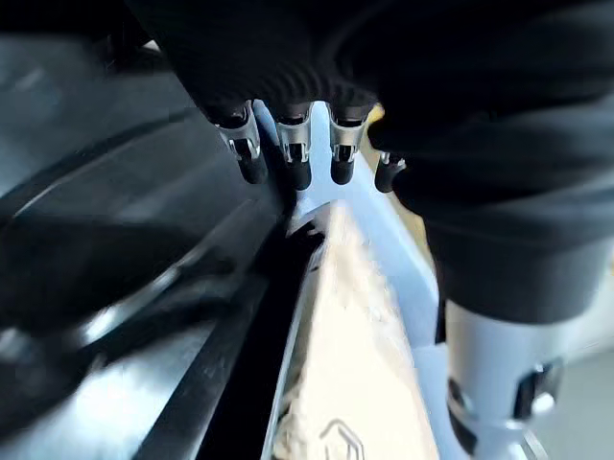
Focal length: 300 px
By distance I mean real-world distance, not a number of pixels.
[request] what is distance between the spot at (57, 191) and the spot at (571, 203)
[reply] The spot at (571, 203) lies at a distance from the spot at (57, 191) of about 15.6cm.
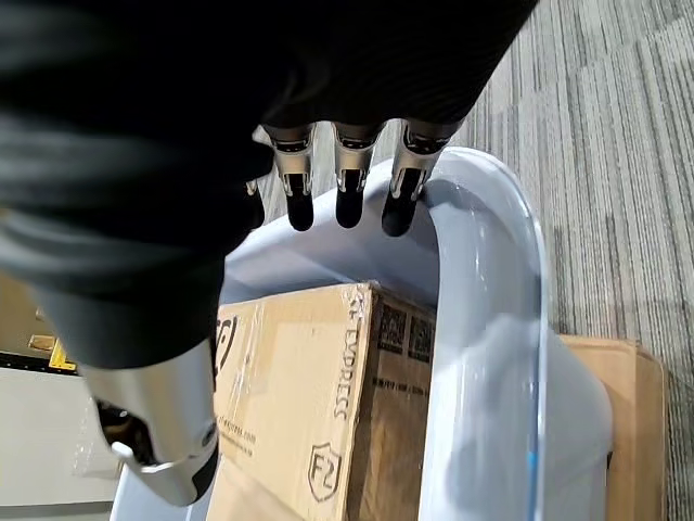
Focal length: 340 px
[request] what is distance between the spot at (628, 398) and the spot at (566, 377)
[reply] The spot at (566, 377) lies at a distance from the spot at (628, 398) of about 11.8cm.
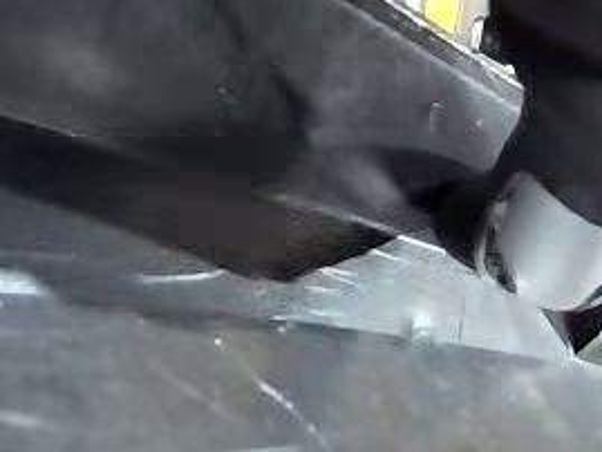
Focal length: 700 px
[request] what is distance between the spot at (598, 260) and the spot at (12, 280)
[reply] The spot at (12, 280) lies at a distance from the spot at (598, 260) of about 7.8cm.
